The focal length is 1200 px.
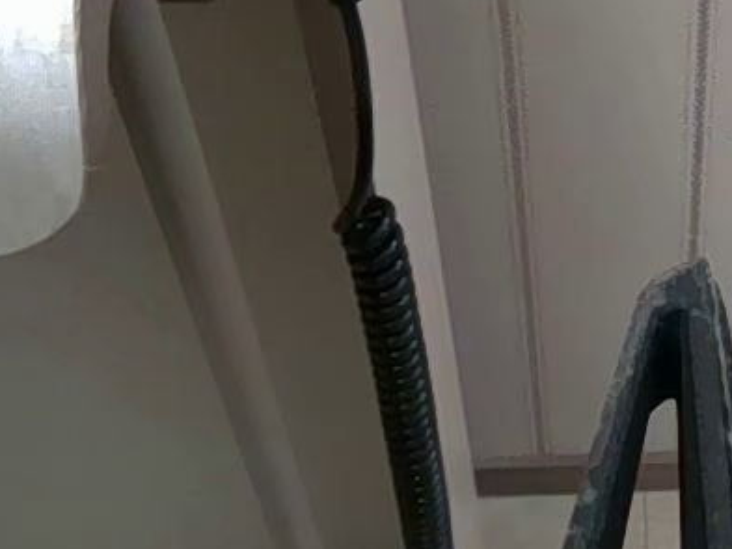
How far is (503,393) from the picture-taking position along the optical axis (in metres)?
1.114

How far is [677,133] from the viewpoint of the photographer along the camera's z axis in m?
0.864

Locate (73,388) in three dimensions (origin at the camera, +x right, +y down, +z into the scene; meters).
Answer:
(-0.207, 0.086, 0.952)

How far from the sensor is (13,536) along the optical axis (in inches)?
44.40

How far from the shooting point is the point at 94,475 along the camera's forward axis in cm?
104.1

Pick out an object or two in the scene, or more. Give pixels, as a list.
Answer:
- black coiled cable (395,358)

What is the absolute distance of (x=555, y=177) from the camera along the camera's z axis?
2.992 ft

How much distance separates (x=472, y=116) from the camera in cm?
88.2

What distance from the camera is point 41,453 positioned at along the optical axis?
1.026 m

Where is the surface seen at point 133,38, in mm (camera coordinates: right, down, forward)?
(-67, -71, 394)

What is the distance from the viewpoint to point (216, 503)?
1051mm
